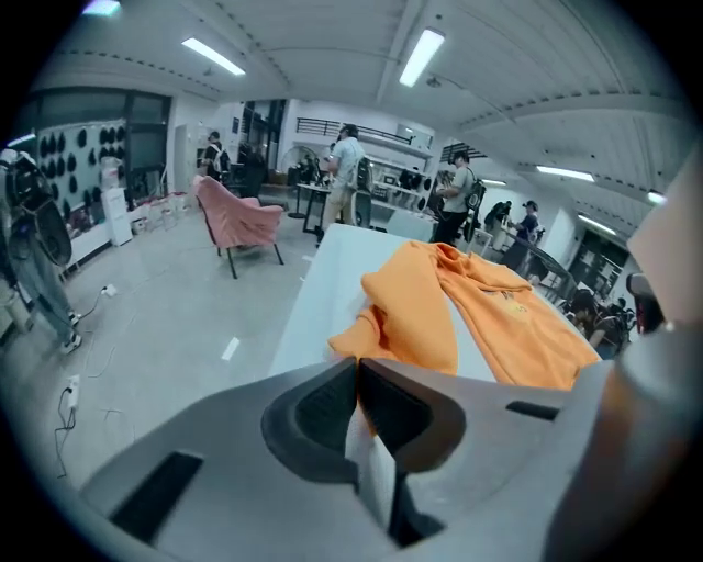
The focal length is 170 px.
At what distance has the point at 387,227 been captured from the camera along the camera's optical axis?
2630 mm

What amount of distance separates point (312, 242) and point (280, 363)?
2318mm

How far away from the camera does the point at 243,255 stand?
167.4 centimetres

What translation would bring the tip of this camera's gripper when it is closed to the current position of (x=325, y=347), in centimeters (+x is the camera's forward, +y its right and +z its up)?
(2.9, -3.3, -0.9)

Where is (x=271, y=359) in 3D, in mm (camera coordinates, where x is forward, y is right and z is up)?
(851, -482, -483)

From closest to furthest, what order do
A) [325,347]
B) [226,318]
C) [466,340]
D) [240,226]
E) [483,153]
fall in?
[325,347] → [466,340] → [226,318] → [240,226] → [483,153]

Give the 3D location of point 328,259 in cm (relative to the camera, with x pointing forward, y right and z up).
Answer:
(28.6, -4.4, 3.1)

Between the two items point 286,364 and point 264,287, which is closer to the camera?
point 286,364

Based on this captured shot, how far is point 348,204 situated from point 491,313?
78.06 inches

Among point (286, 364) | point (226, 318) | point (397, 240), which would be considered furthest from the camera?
point (226, 318)

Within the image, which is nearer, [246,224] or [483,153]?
[246,224]

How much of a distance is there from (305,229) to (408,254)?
8.224 ft

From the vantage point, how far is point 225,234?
112.1 centimetres

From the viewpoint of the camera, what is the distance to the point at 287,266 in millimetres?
1664

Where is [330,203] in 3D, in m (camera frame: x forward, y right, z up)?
(1.966, -0.304, 0.926)

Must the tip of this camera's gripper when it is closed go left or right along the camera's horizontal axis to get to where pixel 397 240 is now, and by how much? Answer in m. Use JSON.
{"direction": "right", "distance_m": 0.121}

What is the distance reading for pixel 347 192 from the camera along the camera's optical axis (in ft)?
6.038

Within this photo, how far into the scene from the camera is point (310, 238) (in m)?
2.388

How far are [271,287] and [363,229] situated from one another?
1.151m

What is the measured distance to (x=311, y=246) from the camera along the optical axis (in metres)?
2.161

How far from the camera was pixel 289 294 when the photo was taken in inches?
52.02

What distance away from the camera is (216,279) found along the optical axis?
4.148ft

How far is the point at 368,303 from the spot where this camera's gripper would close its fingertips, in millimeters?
101

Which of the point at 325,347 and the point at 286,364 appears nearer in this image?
the point at 286,364

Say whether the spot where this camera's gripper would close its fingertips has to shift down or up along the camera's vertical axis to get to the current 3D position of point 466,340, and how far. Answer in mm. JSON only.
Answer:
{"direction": "down", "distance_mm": 28}

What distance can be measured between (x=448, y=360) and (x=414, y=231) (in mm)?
2529

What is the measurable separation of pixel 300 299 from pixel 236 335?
1066mm
